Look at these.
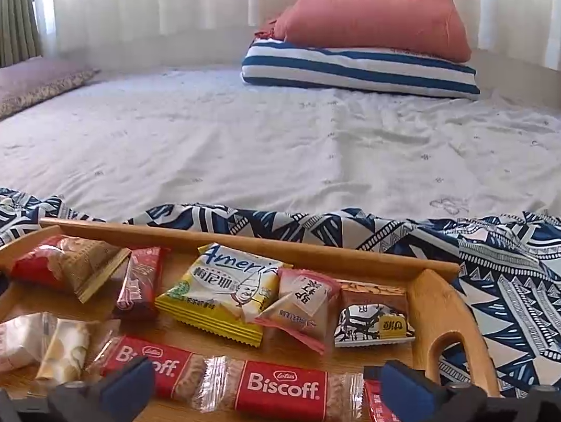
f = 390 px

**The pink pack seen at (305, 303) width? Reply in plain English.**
For the pink pack seen at (305, 303), the width is 1.6 in.

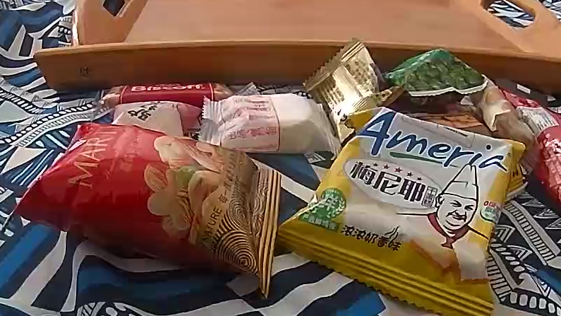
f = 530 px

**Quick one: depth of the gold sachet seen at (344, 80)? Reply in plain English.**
The camera sees the gold sachet seen at (344, 80) at a depth of 10.6 in.

